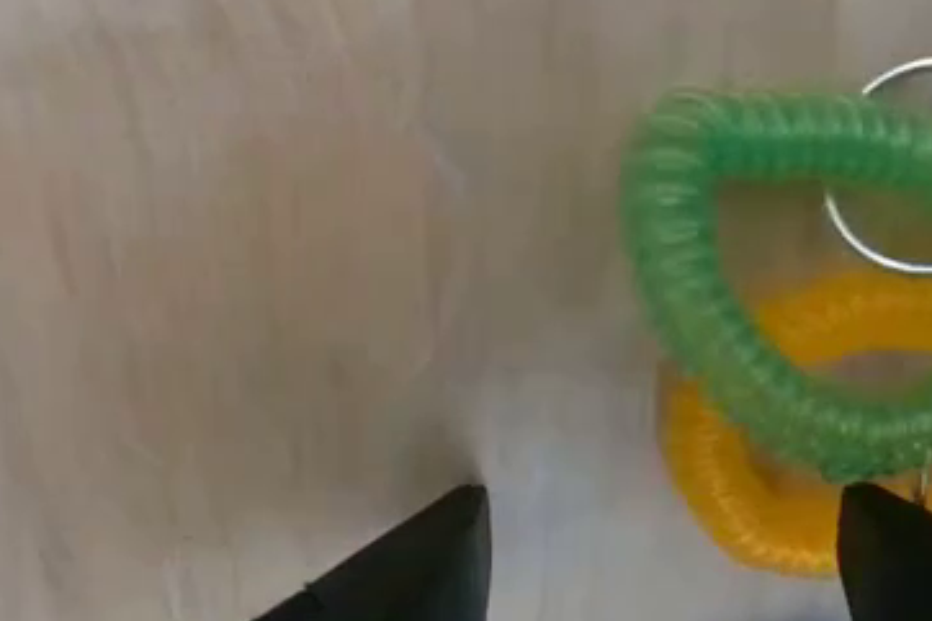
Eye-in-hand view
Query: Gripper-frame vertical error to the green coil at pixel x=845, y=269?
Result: up by 3.2 centimetres
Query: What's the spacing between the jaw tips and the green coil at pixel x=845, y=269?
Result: 4.0 centimetres
